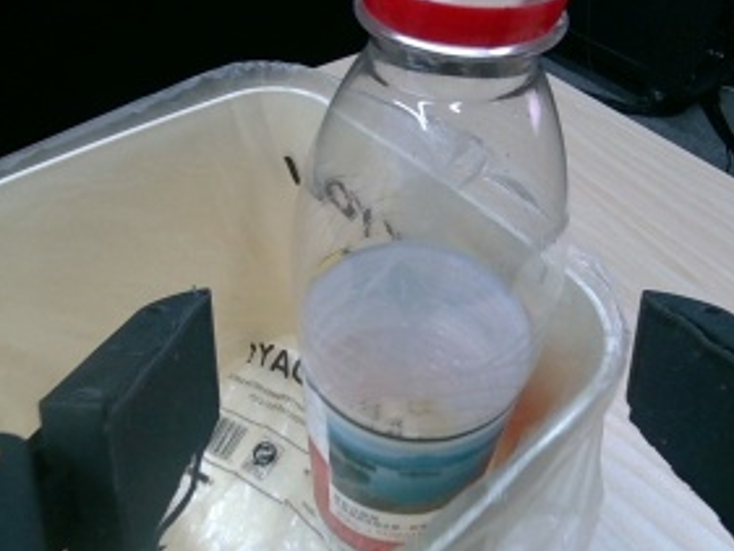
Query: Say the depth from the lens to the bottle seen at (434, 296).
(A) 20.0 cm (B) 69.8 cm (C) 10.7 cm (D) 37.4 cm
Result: (C) 10.7 cm
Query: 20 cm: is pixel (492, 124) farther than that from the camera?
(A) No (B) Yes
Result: (A) No
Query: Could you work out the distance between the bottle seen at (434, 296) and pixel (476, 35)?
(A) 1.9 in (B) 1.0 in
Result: (A) 1.9 in
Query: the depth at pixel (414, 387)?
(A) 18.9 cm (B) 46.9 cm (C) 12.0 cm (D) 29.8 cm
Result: (C) 12.0 cm
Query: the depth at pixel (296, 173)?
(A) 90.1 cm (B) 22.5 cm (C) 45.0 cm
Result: (B) 22.5 cm
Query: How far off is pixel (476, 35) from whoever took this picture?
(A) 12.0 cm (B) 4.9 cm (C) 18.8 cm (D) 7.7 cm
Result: (D) 7.7 cm
